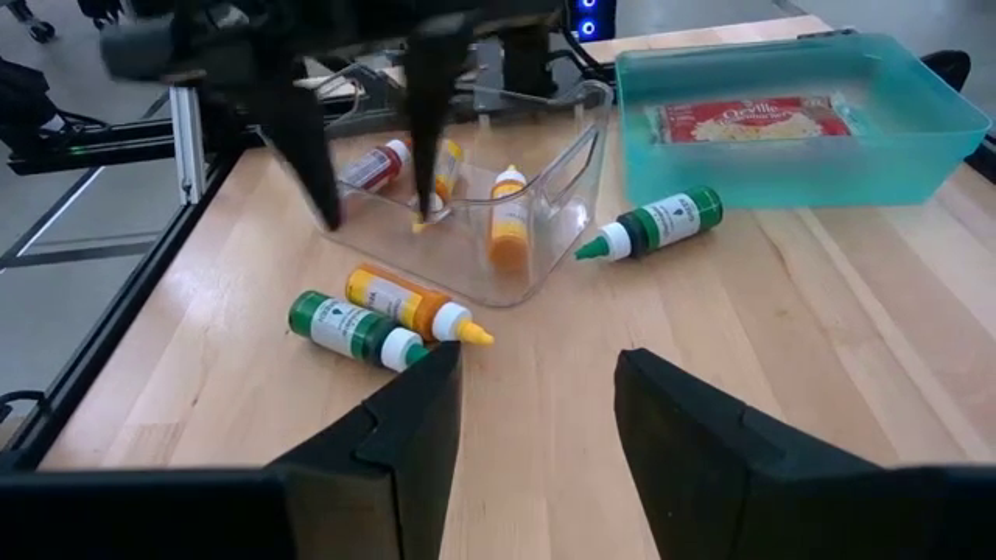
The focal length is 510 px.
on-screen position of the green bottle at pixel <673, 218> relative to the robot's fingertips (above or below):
Above.
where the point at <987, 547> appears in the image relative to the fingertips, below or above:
Below.
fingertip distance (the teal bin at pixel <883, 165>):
402 mm.
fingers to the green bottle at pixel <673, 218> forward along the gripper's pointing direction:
276 mm.
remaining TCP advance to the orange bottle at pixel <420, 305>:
217 mm.
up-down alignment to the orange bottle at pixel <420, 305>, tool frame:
82 mm down.
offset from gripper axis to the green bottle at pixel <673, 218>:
122 mm right, then 36 mm down.
